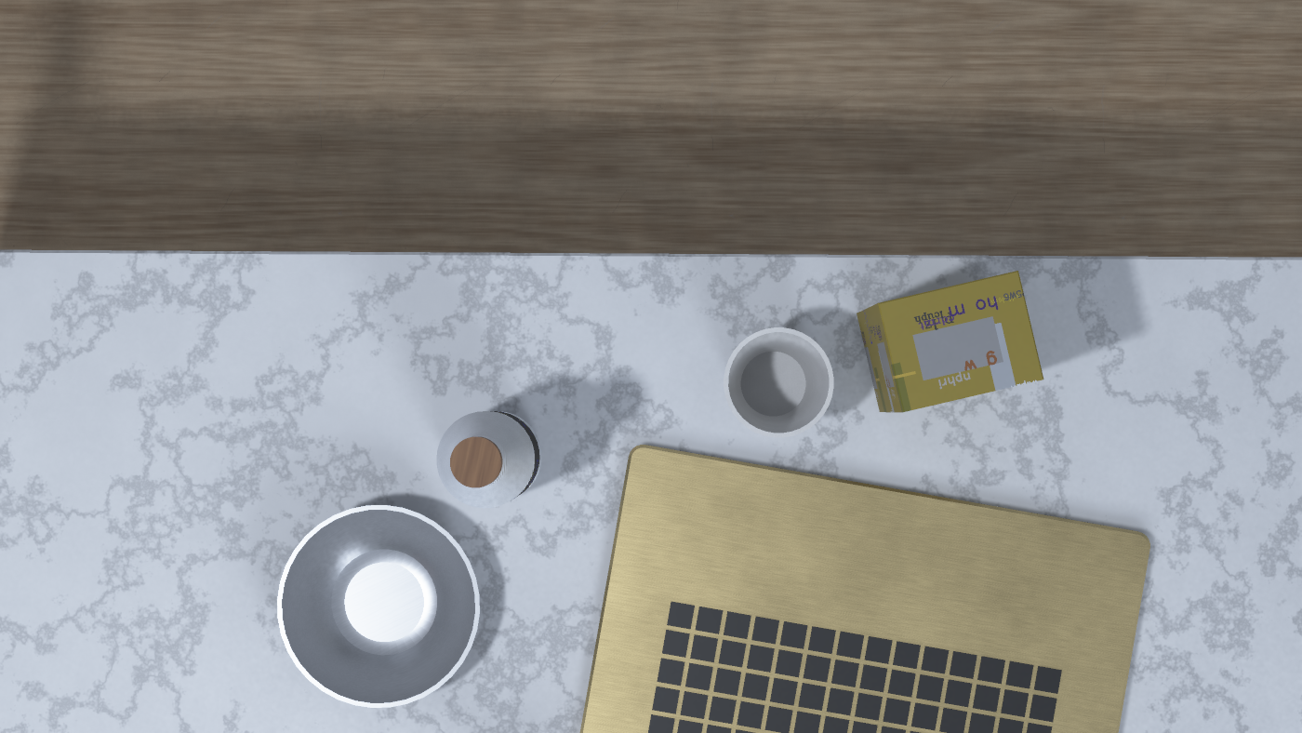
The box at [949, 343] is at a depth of 1.69 m.
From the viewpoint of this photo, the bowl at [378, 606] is 1.86 m away.
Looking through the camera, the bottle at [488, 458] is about 1.63 m away.
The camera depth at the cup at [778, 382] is 1.86 m.
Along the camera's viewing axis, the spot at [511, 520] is 1.86 m out.
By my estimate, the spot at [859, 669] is 1.85 m from the camera.
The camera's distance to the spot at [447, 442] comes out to 1.71 m.
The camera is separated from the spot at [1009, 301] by 1.69 m.
